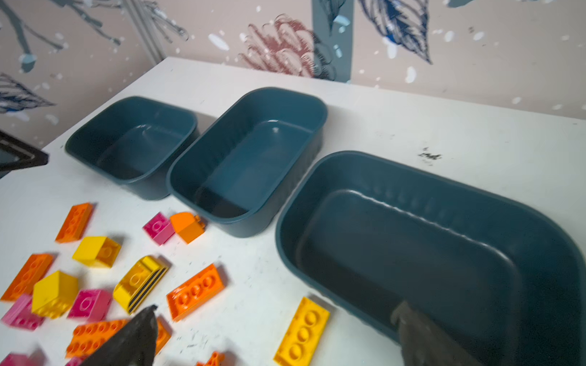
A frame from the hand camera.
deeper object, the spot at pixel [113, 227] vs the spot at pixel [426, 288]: the spot at pixel [113, 227]
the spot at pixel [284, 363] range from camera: 236 millimetres
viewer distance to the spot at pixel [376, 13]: 426 millimetres
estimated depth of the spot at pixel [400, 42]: 438 millimetres
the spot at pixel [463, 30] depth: 386 millimetres
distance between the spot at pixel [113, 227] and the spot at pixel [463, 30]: 622 millimetres
